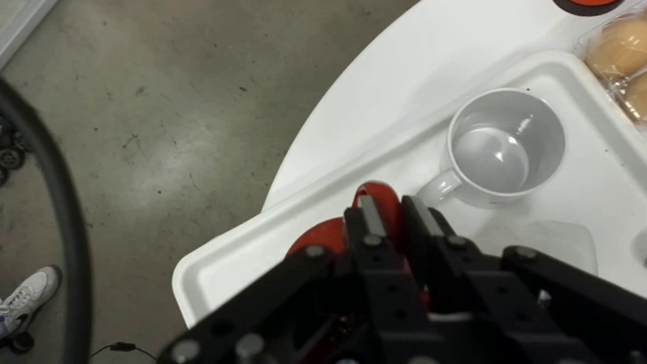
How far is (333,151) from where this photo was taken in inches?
16.91

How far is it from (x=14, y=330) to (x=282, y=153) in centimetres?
110.2

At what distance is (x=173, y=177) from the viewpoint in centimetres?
137.3

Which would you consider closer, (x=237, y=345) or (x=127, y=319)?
(x=237, y=345)

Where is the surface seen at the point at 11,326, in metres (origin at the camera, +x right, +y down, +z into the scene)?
(-1.050, 0.486, 1.323)

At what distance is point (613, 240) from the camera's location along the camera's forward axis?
35.7cm

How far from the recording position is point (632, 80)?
13.01 inches

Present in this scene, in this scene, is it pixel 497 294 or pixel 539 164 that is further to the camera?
pixel 539 164

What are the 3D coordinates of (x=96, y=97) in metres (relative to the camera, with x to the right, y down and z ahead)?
(-0.856, -0.319, 1.484)

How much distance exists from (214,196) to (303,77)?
0.50 metres

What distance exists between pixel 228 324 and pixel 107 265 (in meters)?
1.51

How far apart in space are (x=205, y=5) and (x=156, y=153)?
56.7 cm

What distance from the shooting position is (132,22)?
1497 mm

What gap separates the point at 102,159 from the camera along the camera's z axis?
1441mm

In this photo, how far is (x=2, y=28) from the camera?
1.63m

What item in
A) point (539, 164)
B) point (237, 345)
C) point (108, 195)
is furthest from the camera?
point (108, 195)

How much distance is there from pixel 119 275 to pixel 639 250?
1.44 meters

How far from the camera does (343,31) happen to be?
1.31m

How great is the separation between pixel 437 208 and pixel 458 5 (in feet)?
0.71

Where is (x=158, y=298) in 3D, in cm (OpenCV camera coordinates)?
(-55.1, 39.0, 132.5)

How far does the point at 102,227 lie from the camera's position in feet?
4.63

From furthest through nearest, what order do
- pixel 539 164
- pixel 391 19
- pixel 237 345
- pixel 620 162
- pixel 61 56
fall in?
pixel 61 56, pixel 391 19, pixel 620 162, pixel 539 164, pixel 237 345

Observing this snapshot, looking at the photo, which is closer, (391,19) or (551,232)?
(551,232)
